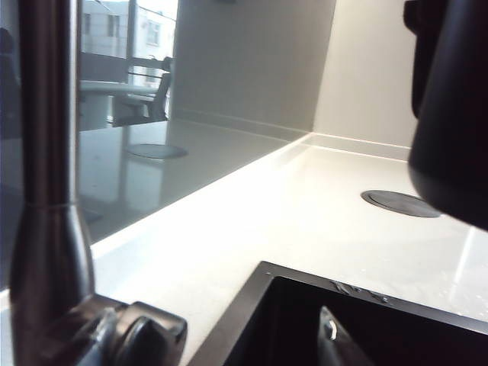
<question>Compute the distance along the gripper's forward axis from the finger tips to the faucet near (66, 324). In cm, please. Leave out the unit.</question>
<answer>4.8</answer>
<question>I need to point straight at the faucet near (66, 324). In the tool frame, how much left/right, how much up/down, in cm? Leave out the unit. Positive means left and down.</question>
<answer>[8.0, 6.1]</answer>
